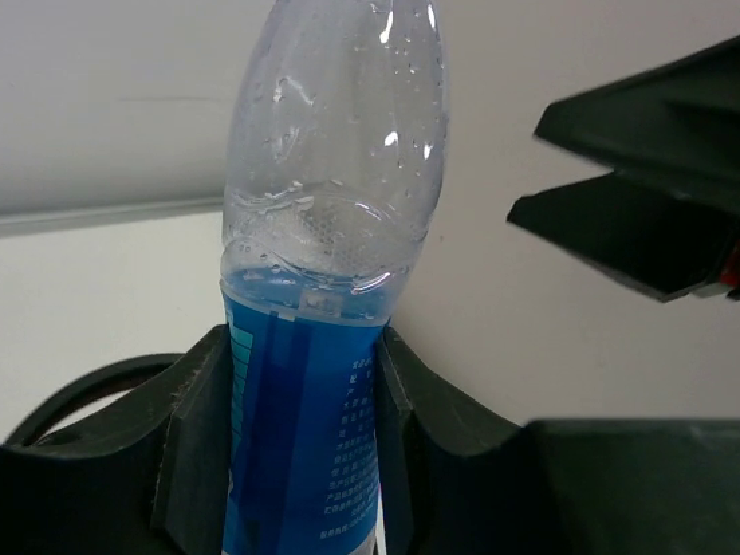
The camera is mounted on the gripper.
<question>So how far away from us is the bottle in this picture?
A. 0.06 metres B. 0.22 metres C. 0.11 metres</question>
<answer>C. 0.11 metres</answer>
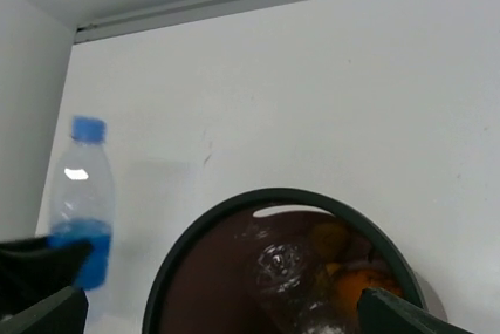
<question>So how far away from us is the bottle @ (82, 200) in this picture?
A. 0.26 metres B. 0.15 metres C. 0.48 metres</question>
<answer>C. 0.48 metres</answer>
